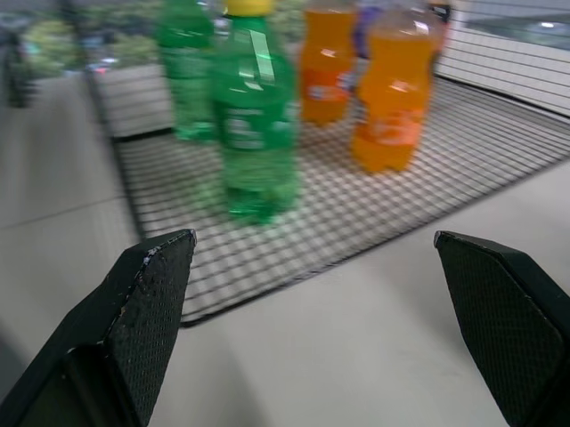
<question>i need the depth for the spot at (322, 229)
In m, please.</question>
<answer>Maybe 0.278 m.</answer>
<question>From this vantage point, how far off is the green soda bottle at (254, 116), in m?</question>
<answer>Close to 0.220 m.</answer>
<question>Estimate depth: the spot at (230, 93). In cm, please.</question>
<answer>Looks like 21.4 cm.</answer>
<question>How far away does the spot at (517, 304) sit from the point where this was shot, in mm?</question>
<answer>Looks like 68 mm.</answer>
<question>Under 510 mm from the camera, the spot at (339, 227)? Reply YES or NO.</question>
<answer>YES</answer>
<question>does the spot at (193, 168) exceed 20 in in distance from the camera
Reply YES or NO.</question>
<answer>NO</answer>
